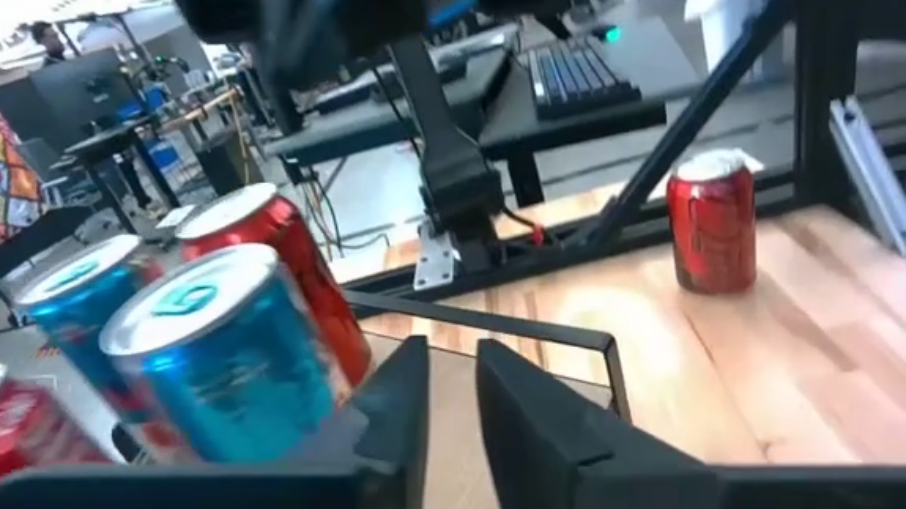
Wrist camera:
Question: Which would survive longer if the image were gradually cropped from the right: the silver-and-blue can seen at (71, 298) or the red can seen at (711, 188)?
Answer: The silver-and-blue can.

Question: If a finger tracing straight across the picture must touch the red can seen at (711, 188) before the silver-and-blue can seen at (71, 298), does it start from the left or right?
Answer: Right.

